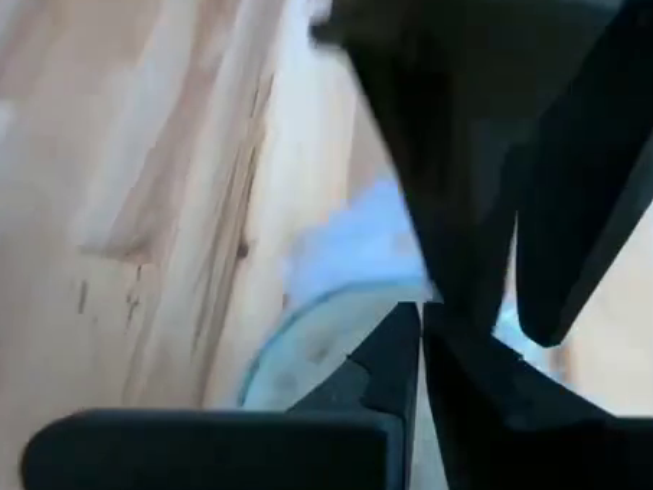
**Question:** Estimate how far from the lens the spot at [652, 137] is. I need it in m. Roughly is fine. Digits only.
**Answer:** 0.10

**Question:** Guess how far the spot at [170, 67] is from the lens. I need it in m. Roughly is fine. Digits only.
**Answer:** 0.30

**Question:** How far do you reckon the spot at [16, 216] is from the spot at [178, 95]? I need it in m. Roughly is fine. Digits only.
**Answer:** 0.11

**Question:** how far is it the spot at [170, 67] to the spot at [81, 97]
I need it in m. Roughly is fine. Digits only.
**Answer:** 0.05

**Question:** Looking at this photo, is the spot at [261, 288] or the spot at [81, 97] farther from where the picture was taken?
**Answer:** spot at [81, 97]

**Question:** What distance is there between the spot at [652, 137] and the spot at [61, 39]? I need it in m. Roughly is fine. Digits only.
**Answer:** 0.32

